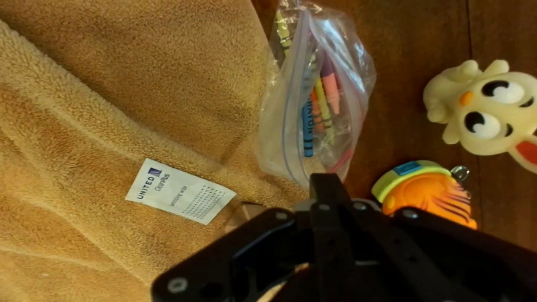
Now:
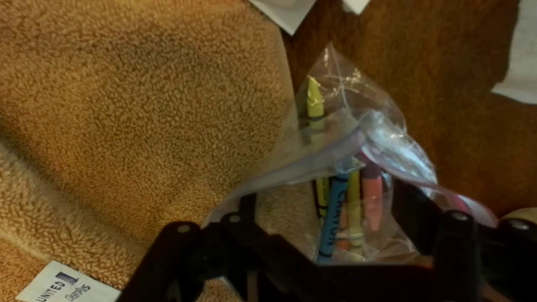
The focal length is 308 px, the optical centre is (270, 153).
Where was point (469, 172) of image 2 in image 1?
[395, 54]
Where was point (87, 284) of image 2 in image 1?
[167, 172]
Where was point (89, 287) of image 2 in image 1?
[168, 175]
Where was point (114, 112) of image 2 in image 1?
[157, 64]
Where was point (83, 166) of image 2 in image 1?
[146, 104]
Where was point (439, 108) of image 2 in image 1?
[360, 13]
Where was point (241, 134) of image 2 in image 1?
[235, 60]
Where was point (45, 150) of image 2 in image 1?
[122, 99]
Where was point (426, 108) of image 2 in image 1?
[352, 16]
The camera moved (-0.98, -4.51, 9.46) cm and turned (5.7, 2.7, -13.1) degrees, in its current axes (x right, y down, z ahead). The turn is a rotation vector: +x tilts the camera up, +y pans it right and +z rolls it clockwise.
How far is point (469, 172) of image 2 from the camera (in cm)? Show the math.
Same point in image 1: (395, 54)
Lens distortion: small
With the camera's turn undone = (395, 54) rotated by (-5.7, -2.7, 13.1) degrees = (391, 116)
Disparity in x = 391 - 469 = -78 px
Pixels from centre = 391 - 270 = 121 px
Depth = (focal length × move right - pixels from centre × move ahead) / disparity = (308 × (-0.98) - 121 × 9.46) / (-78) = (-301.84 - 1144.66) / (-78) = -1446.5 / (-78) = 18.5 cm
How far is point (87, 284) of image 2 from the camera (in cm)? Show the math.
Same point in image 1: (167, 172)
Lens distortion: small
With the camera's turn undone = (167, 172) rotated by (-5.7, -2.7, 13.1) degrees = (145, 177)
Disparity in y = 177 - 284 = -107 px
Pixels from centre = 177 - 153 = 24 px
Depth = (focal length × move down - pixels from centre × move ahead) / disparity = (308 × (-4.51) - 24 × 9.46) / (-107) = (-1389.08 - 227.04) / (-107) = -1616.12 / (-107) = 15.1 cm
